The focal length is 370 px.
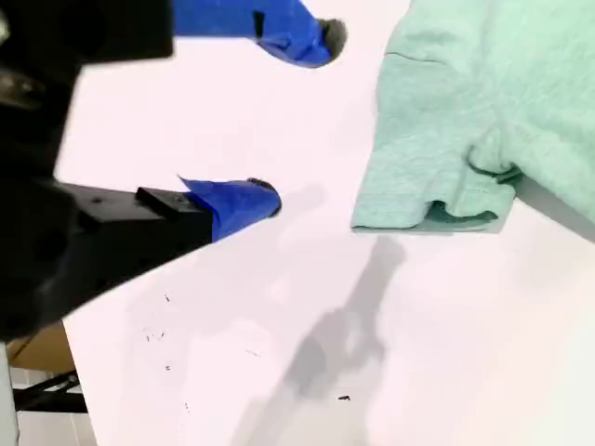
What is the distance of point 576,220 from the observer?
10.4 cm
